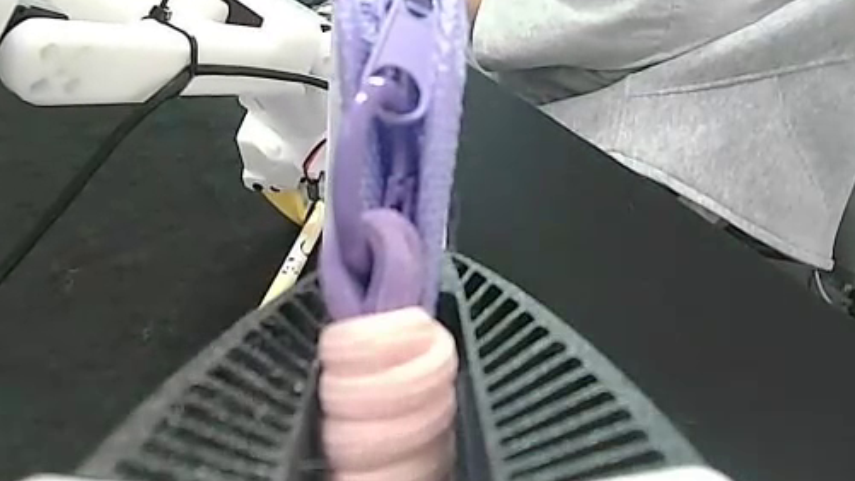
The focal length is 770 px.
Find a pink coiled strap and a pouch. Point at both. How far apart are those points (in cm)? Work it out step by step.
Pink coiled strap: pixel (389, 389), depth ≈ 10.3 cm
Pouch: pixel (396, 99), depth ≈ 11.1 cm
Difference in the image plane ≈ 3.9 cm
Depth difference = 11.1 - 10.3 = 0.8 cm
Distance = √(difference in the image plane² + depth difference²) = √(3.9² + 0.8²) = 4.0 cm
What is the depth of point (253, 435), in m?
0.10
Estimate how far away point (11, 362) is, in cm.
35.7
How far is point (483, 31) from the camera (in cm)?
75.6
